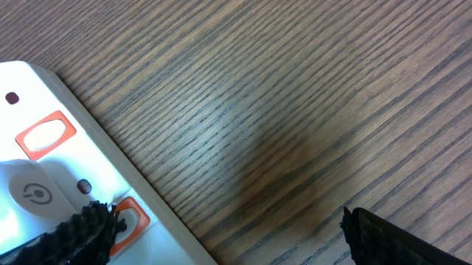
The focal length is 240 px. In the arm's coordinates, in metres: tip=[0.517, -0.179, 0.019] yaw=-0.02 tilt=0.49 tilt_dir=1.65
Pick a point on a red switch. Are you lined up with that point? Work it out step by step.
Red switch: at (132, 216)
Where the gripper would land: (236, 200)
Error right in the image ≈ -0.047 m
Error up in the image ≈ -0.003 m
Image right, in the arm's axes = (cos(yaw), sin(yaw)) = (cos(-0.02), sin(-0.02)) = (1.000, -0.020)
Image up, in the arm's axes = (-sin(yaw), cos(yaw)) = (0.020, 1.000)
Move = error right × image right + error up × image up = -0.047 × (1.000, -0.020) + (-0.003) × (0.020, 1.000) = (-0.047, -0.002) m
New position = tip + move = (0.517, -0.179) + (-0.047, -0.002) = (0.470, -0.181) m
Distance to move = √((-0.047)² + (-0.002)²) = 0.047 m
Lined up (within 0.02 m)? 0.047 ≥ 0.02, so no
